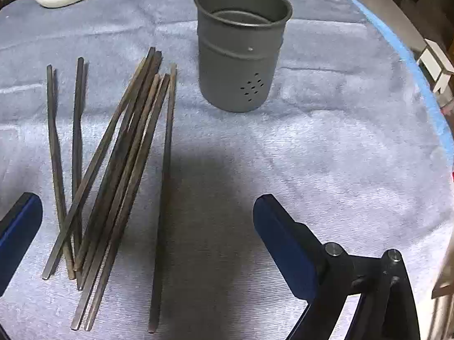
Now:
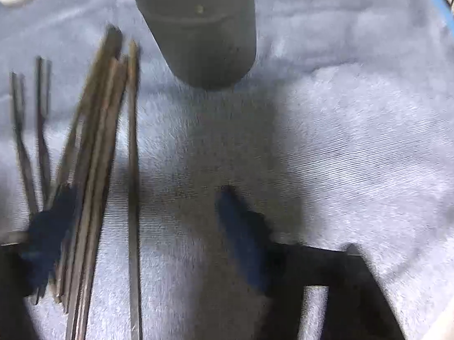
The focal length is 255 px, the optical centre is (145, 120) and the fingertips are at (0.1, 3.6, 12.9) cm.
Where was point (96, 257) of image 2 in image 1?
[122, 236]
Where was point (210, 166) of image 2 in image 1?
[230, 168]
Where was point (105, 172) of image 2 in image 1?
[142, 161]
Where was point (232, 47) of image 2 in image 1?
[259, 82]
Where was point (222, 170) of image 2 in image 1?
[238, 172]
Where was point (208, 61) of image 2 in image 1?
[239, 89]
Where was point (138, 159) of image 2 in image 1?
[171, 155]
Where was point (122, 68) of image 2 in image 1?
[163, 81]
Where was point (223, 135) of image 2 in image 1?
[241, 146]
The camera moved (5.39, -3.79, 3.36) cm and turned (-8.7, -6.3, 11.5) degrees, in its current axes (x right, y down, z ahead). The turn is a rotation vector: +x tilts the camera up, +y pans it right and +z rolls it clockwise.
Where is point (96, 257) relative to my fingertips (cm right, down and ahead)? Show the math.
Same point in image 1: (122, 236)
Lens distortion: too large to triangulate
Depth by eye ≈ 16.3 cm
Right of the camera ≈ -3.6 cm
Down from the camera ≈ 10.0 cm
From the fingertips = (right, down, depth) − fingertips = (-3.6, 10.0, 16.3) − (0.1, 3.6, 12.9) = (-3.7, 6.4, 3.4) cm
Between the fingers? no
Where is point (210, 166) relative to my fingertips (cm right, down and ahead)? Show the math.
Same point in image 1: (230, 168)
Lens distortion: small
Without the rotation = (230, 168) rotated by (8.7, 6.3, -11.5) degrees = (265, 109)
Shift in y = 109 − 166 = -57 px
Pixels from centre = 109 − 120 = -11 px
Depth = (focal length × move down − pixels from centre × move ahead) ÷ shift = (255 × (-3.79) − (-11) × 3.36) ÷ (-57) = (-966.45 − (-36.96)) ÷ (-57) = -929.49 ÷ (-57) = 16.3 cm
Right of the camera ≈ 4.3 cm
Down from the camera ≈ 3.1 cm
From the fingertips = (right, down, depth) − fingertips = (4.3, 3.1, 16.3) − (0.1, 3.6, 12.9) = (4.2, -0.5, 3.4) cm
Between the fingers? no
